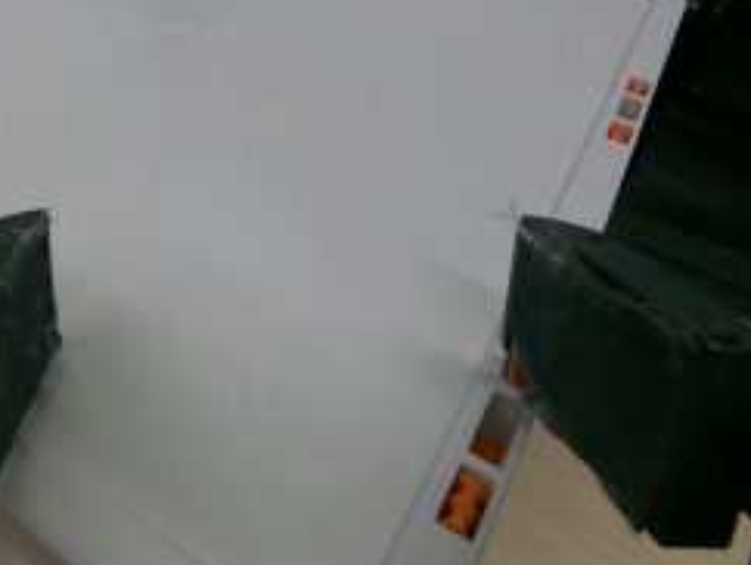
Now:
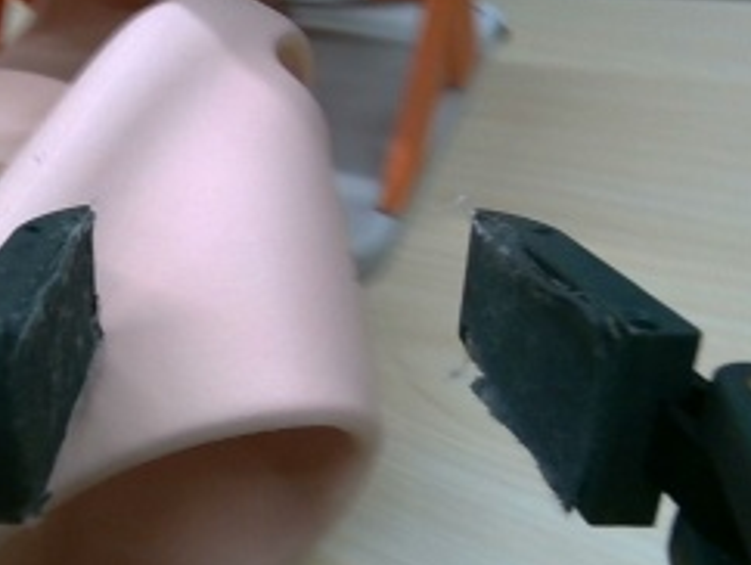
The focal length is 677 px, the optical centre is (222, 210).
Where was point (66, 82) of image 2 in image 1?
out of view
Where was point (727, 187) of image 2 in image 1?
out of view
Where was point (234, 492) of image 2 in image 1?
out of view
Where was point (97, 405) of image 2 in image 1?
moved
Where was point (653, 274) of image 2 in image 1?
out of view
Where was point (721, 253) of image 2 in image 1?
out of view
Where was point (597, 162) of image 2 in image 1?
out of view
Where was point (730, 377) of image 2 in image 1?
on the gripper
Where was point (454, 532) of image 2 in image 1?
out of view
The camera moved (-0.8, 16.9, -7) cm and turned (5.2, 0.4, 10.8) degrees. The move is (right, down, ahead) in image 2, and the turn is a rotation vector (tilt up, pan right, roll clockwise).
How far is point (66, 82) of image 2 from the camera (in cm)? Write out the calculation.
In image 1: out of view, so can't triangulate
Depth ≈ 29.9 cm
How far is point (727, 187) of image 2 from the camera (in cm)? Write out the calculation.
In image 1: out of view, so can't triangulate
Depth ≈ 25.5 cm
